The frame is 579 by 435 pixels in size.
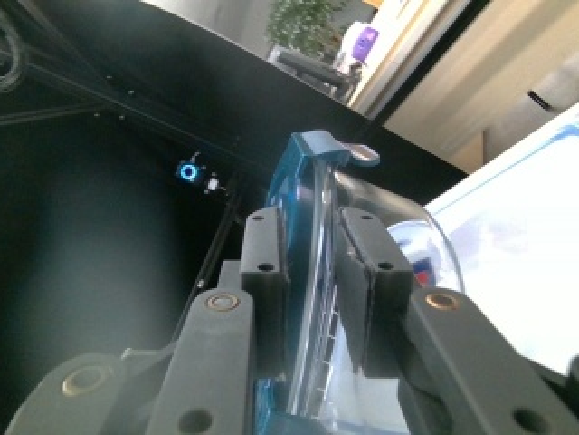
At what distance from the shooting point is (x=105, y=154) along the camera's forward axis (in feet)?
4.766

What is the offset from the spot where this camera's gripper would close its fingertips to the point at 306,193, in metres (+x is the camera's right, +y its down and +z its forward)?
(0.000, -0.014, 0.002)

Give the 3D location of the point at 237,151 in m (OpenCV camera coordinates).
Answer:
(-0.198, -0.253, 1.501)

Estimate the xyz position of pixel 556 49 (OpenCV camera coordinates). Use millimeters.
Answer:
(844, -530, 1269)

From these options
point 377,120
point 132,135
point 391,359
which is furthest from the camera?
point 132,135

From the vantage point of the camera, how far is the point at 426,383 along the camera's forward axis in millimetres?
70

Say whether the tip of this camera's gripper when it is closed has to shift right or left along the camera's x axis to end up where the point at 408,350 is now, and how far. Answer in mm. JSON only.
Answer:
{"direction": "right", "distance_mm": 18}

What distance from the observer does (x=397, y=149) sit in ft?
4.516

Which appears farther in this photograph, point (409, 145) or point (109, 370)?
point (409, 145)

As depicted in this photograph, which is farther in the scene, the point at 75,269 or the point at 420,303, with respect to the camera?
the point at 75,269

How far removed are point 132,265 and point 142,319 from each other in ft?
0.627

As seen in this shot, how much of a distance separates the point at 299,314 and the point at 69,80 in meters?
1.575

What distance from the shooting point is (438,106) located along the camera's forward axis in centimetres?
149.9

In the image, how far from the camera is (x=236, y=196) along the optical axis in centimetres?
152.7

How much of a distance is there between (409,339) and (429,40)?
1037 mm

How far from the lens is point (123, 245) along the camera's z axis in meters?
1.350

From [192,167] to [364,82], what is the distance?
750 millimetres

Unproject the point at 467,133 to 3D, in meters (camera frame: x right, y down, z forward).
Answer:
(0.696, -0.329, 1.560)

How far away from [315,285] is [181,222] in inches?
56.19

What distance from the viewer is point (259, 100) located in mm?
1346

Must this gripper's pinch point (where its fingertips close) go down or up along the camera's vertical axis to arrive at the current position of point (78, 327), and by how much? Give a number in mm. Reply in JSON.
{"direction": "down", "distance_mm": 333}

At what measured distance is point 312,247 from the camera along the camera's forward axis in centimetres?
10.6

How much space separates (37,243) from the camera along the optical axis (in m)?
1.246

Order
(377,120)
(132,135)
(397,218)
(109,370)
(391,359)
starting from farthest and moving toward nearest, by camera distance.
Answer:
1. (132,135)
2. (377,120)
3. (397,218)
4. (391,359)
5. (109,370)

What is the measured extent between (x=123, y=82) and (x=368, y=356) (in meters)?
1.546

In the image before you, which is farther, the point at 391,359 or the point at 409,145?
the point at 409,145

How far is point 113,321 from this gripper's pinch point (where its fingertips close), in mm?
1291
